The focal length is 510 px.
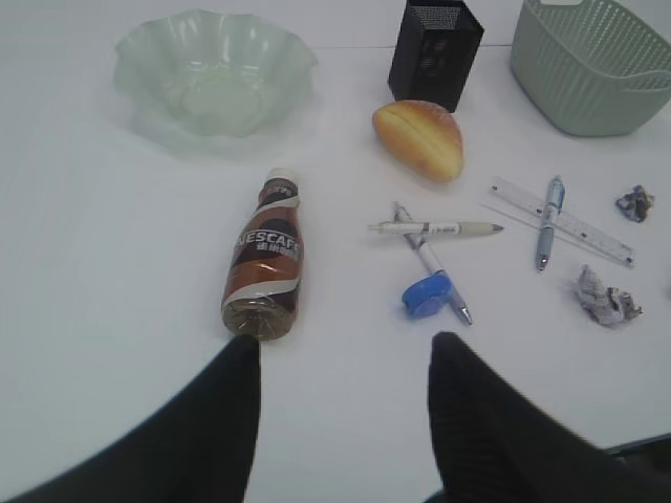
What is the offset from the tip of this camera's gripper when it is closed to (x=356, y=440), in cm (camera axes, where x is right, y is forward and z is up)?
(1.3, 25.0, -11.6)

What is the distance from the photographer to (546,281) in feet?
1.609

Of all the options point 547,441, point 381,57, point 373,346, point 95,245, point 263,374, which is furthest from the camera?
point 381,57

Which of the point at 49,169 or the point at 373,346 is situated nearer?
the point at 373,346

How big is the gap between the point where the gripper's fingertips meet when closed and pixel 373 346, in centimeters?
30.8

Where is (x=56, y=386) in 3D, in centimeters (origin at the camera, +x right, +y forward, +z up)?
(-19.9, 37.0, -10.8)

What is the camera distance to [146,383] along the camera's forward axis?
1.243 feet

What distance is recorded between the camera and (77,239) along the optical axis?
1.488 ft

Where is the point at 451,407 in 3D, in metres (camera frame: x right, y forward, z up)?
(0.023, 0.102, -0.034)

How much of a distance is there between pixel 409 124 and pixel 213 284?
25.9 cm

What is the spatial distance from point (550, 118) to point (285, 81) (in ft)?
1.098

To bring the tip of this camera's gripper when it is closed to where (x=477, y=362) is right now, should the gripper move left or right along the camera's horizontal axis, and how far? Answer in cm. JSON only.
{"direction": "right", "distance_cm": 2.6}

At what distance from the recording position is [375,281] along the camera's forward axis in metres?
0.465

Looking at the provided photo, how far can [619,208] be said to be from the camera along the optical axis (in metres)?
0.571

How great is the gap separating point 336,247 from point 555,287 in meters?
0.209

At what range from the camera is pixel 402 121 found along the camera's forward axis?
0.541 metres

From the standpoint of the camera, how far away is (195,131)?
1.844 feet

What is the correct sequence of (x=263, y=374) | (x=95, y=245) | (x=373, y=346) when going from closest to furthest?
(x=263, y=374) → (x=373, y=346) → (x=95, y=245)

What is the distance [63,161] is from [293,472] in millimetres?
370

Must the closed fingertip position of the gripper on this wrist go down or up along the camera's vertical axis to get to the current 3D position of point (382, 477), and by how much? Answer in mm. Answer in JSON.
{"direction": "down", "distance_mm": 135}

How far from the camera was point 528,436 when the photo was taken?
77mm

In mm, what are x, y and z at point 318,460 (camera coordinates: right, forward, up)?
(-12, 359, -156)

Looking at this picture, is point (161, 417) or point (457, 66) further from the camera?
point (457, 66)

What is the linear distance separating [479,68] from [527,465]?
0.734 metres

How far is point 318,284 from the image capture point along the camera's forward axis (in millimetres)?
454

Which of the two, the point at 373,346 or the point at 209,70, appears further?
the point at 209,70

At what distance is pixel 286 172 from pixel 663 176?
0.453 m
